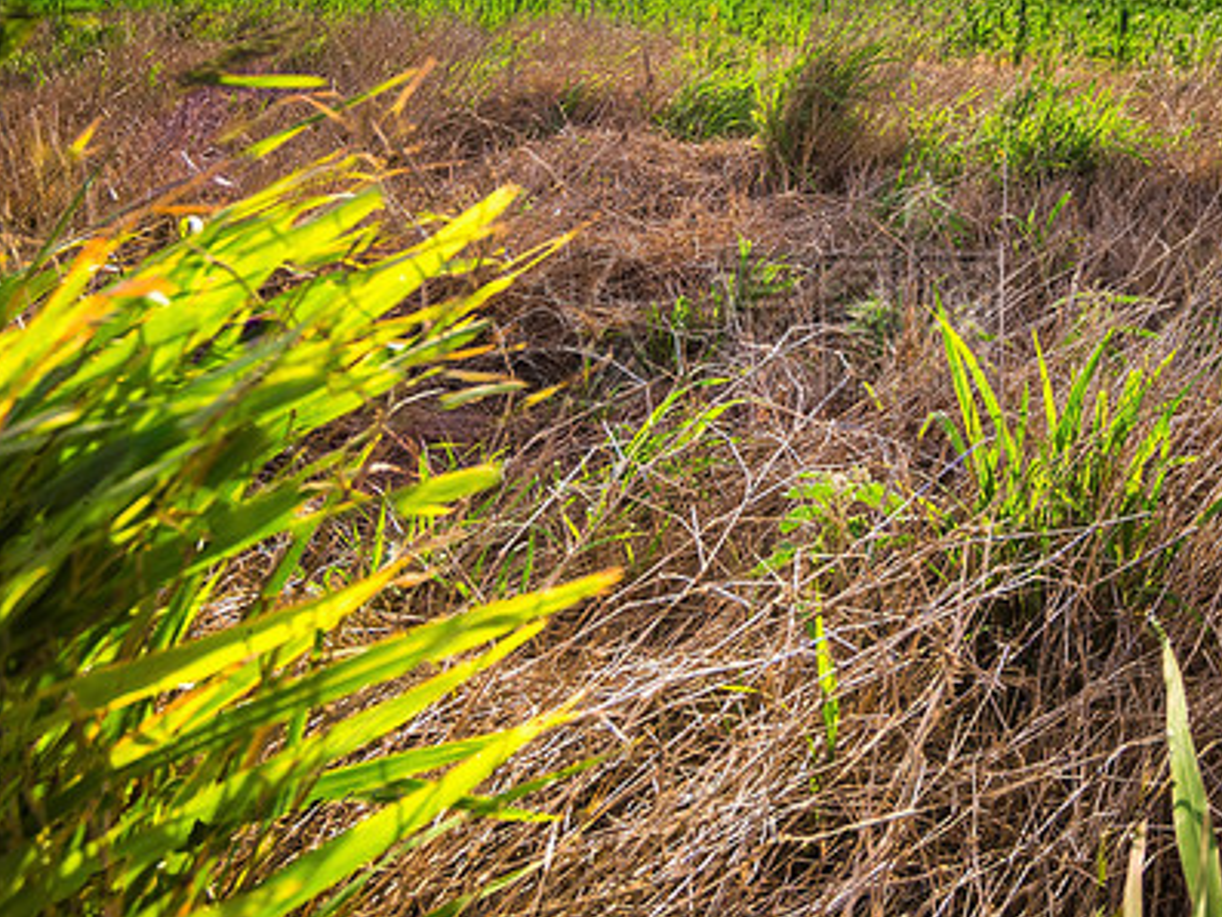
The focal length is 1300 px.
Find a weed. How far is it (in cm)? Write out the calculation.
Location: (1066, 469)
Opposite edges: (943, 315), (1149, 592)
Size in the image = sqrt((1149 - 943)^2 + (592 - 315)^2) = 345 px
Actual size: about 40.0 cm
Depth = focal length * actual size / size in the image = 1300 * 40.0 / 345 = 150.7 cm
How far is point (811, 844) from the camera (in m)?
1.269
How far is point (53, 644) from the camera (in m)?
0.704
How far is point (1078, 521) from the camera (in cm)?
148.7
